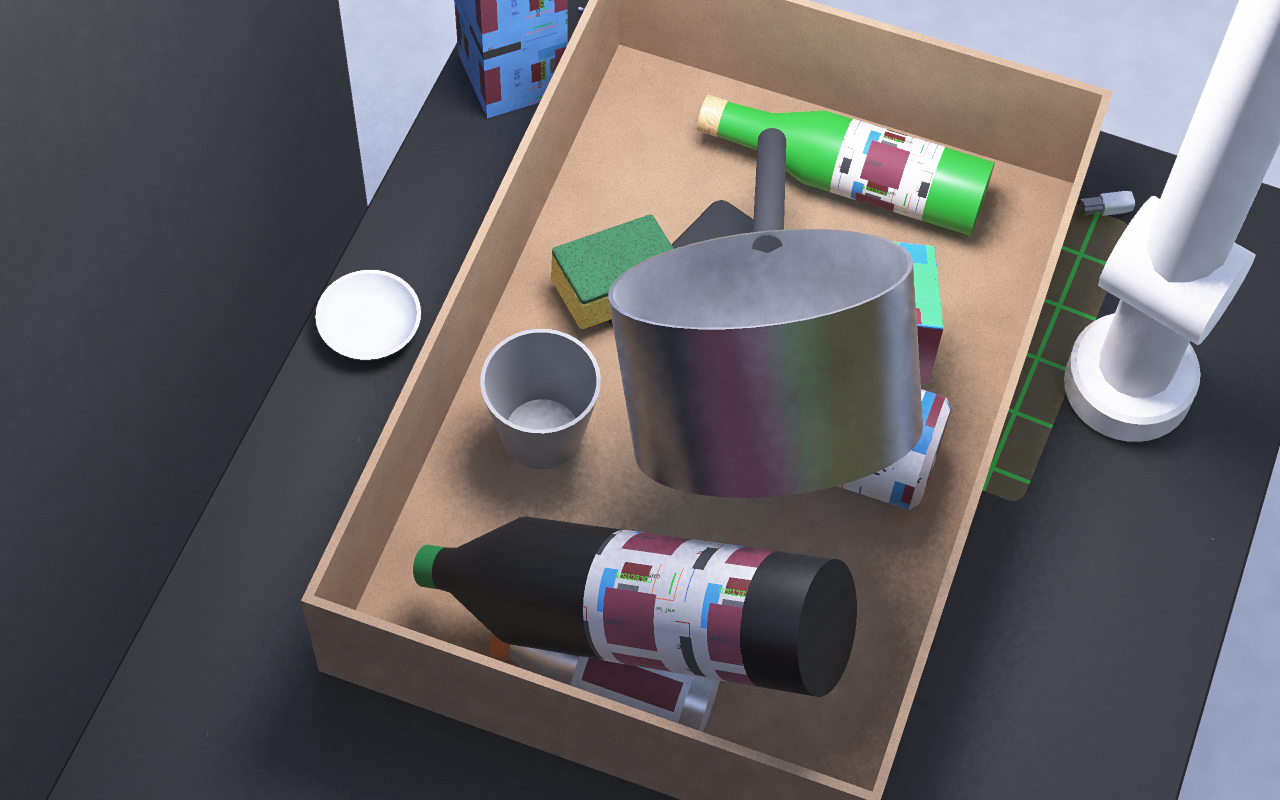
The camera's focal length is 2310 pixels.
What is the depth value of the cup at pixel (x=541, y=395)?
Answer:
approximately 5.7 feet
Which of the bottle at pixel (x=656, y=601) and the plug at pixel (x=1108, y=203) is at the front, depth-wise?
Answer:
the bottle
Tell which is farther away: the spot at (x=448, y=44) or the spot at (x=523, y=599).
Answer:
the spot at (x=448, y=44)
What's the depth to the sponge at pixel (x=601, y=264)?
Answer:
approximately 5.7 feet
